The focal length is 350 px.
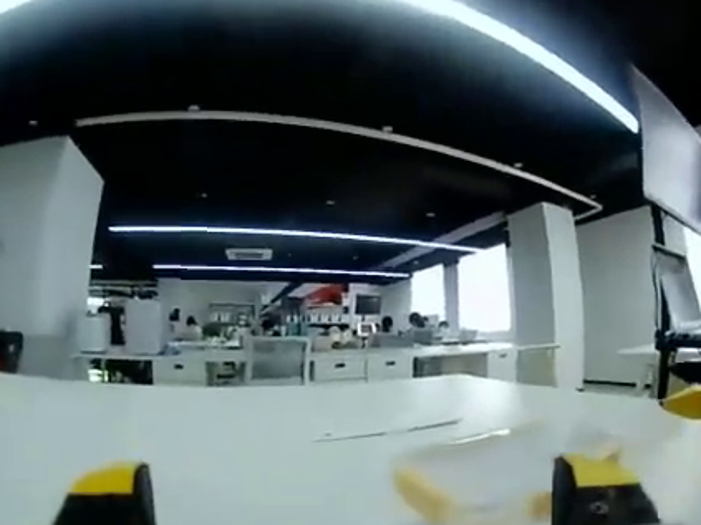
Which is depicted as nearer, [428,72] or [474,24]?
[474,24]

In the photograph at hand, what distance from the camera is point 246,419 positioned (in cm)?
64.8

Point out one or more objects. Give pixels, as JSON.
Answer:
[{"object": "clear storage box", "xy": [481, 481]}]

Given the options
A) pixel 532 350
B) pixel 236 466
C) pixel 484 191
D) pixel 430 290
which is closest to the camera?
pixel 236 466

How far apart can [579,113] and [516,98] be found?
742mm

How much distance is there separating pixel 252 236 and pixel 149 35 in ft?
12.675

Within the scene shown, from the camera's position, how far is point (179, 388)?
93.8 centimetres

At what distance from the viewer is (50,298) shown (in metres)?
2.019

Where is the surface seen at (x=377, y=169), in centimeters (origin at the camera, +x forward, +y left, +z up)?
(389.8, -30.1, 106.5)

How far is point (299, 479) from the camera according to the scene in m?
0.359

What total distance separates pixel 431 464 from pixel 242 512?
193 millimetres

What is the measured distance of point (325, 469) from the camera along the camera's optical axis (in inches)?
15.64

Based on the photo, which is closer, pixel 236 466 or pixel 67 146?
pixel 236 466

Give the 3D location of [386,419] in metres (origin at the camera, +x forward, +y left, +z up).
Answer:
(0.656, -0.075, -0.318)

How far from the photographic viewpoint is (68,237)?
2351 mm

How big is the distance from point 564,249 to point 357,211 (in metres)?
2.996

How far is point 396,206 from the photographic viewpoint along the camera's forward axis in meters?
4.877

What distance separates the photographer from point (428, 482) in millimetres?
205
